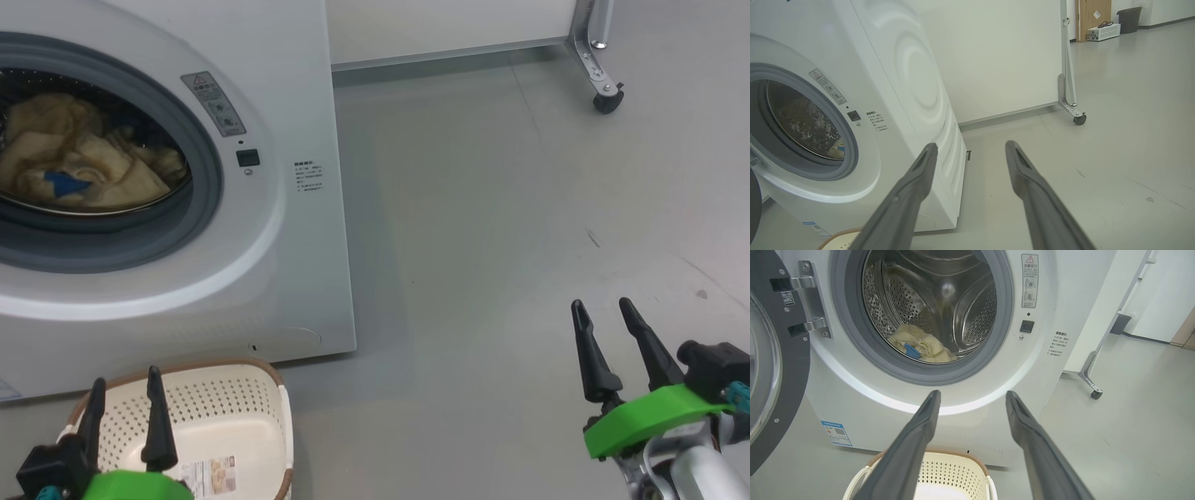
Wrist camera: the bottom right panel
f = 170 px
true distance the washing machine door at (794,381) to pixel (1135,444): 1.168 m
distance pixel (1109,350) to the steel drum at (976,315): 1.714 m
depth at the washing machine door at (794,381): 0.288 m
